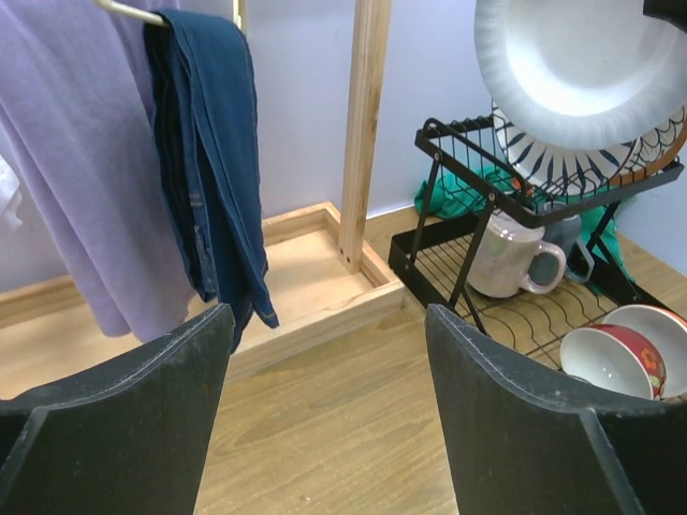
Query: Operator check: the white plate located at 585,74 left or right of TCP?
Result: Right.
Query: How far ahead, along the approach direction, is the white plate located at 585,74 from the gripper fingers, in cm? Round it.
Result: Roughly 31 cm.
